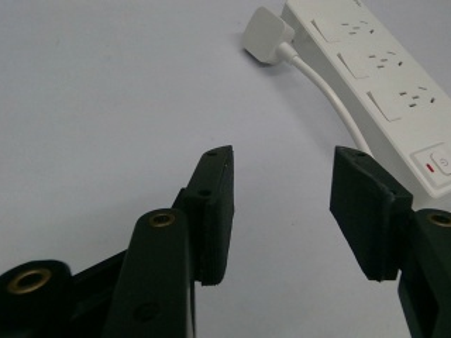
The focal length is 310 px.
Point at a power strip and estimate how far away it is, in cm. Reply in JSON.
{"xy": [433, 149], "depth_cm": 21.5}
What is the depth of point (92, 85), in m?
0.216
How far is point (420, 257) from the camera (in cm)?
6.8
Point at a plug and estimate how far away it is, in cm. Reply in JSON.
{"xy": [269, 34], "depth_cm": 24.6}
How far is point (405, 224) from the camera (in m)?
0.079
